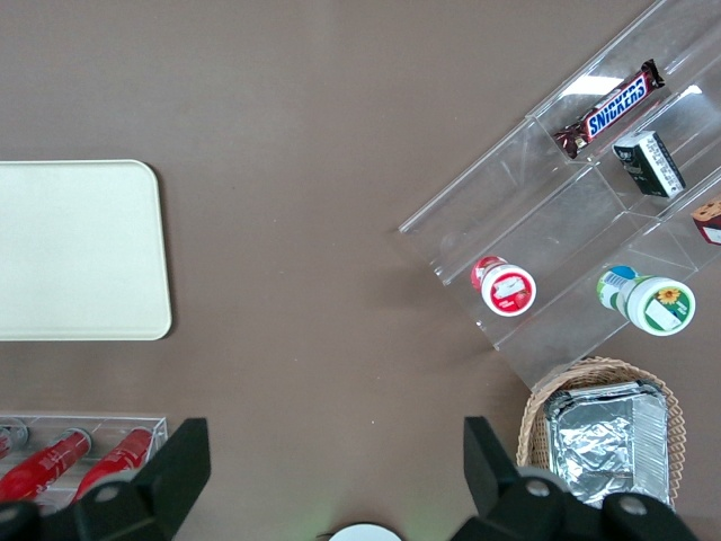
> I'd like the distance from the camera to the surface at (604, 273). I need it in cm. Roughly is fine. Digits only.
48
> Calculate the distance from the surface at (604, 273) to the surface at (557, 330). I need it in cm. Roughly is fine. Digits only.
12
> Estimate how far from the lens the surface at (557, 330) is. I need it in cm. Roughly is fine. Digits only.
58
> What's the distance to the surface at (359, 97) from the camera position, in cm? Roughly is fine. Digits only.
57
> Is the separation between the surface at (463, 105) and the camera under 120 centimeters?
Yes
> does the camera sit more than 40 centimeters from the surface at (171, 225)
Yes
